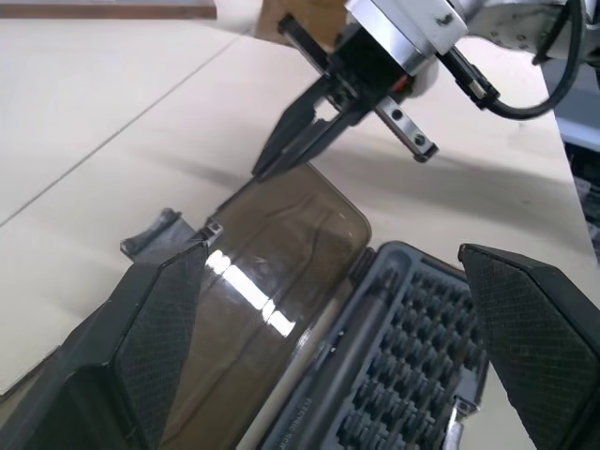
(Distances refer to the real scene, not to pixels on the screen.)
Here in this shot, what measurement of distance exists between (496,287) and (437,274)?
6.18 inches

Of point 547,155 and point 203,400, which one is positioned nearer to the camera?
point 203,400

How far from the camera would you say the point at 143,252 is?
0.188m

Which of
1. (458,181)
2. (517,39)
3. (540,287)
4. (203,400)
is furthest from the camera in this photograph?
(458,181)

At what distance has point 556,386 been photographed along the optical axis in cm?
6.5

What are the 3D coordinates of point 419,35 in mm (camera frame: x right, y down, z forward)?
(52, -84, 161)

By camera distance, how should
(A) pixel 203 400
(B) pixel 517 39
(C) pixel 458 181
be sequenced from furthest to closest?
(C) pixel 458 181 → (B) pixel 517 39 → (A) pixel 203 400

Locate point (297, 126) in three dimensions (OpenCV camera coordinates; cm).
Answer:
(-0.2, -5.7, 21.1)

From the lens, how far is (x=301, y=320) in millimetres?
208

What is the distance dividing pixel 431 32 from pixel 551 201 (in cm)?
24.3

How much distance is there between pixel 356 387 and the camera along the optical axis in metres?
0.182

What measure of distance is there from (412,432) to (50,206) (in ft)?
0.874

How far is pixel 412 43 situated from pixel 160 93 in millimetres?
289

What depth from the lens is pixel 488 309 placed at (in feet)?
0.291

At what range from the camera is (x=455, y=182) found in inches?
12.72

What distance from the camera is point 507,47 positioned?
272 millimetres

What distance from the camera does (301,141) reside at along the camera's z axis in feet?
0.696

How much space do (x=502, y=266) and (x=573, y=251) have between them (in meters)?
0.260

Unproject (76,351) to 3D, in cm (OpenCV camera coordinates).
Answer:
(-3.5, 2.0, 5.7)

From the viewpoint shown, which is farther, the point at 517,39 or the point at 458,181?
the point at 458,181

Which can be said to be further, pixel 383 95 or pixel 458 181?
pixel 458 181

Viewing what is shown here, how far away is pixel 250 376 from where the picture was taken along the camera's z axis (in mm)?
186

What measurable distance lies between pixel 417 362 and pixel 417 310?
0.105 ft
